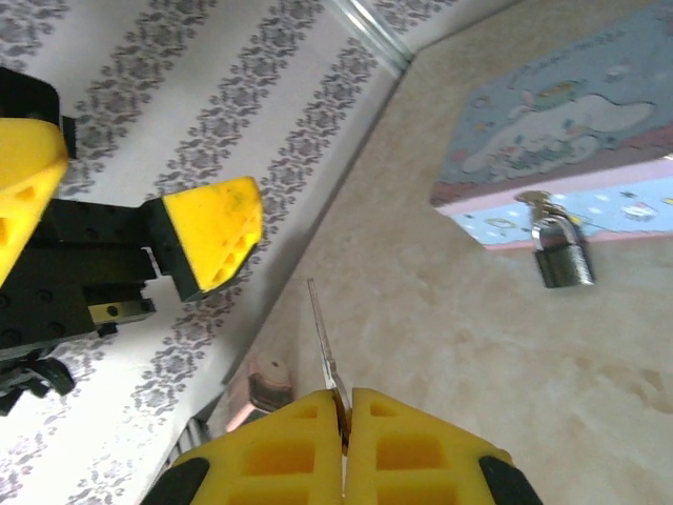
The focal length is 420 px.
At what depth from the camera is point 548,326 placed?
0.933 feet

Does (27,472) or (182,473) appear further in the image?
(27,472)

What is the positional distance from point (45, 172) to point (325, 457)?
0.104m

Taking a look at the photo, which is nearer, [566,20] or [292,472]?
[292,472]

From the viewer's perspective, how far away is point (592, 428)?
23.3 cm

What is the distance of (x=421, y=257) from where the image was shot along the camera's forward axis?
43.0 centimetres

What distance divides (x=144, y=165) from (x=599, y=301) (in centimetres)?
58.6

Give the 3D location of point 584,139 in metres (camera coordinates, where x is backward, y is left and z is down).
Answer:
(-0.245, -0.148, -0.070)

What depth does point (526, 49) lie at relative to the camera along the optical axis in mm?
473

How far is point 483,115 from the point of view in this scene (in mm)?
338

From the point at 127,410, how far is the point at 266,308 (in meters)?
0.262

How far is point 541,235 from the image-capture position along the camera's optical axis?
28.4 cm

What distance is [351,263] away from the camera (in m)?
0.533

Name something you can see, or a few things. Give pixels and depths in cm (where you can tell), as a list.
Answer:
- pale blue tin (557,138): 26.2 cm
- key (323,331)
- small silver padlock (563,256): 27.4 cm

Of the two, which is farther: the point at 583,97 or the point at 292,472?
the point at 583,97

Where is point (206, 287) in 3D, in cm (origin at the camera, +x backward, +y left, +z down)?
(-21.9, 6.9, 1.6)

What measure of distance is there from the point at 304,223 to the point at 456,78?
13.15 inches

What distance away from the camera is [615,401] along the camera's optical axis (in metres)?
0.231
